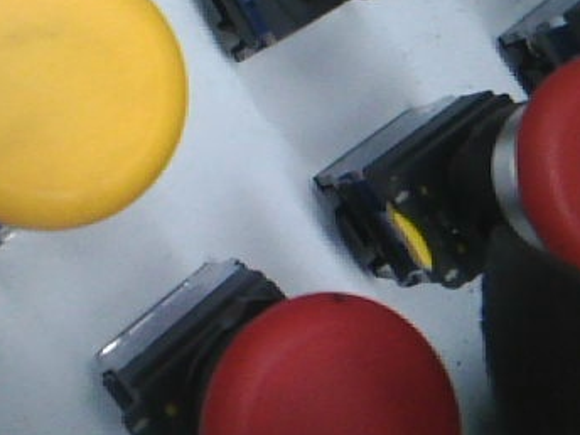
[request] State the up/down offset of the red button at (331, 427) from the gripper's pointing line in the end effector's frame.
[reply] A correction of 0.8 cm down.
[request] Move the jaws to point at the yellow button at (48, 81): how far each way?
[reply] You'd go 2.0 cm to the left and 3.8 cm up.
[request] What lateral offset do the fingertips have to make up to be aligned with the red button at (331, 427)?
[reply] For the red button at (331, 427): 1.8 cm to the right.
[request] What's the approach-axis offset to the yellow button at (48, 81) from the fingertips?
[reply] Something like 0.8 cm.
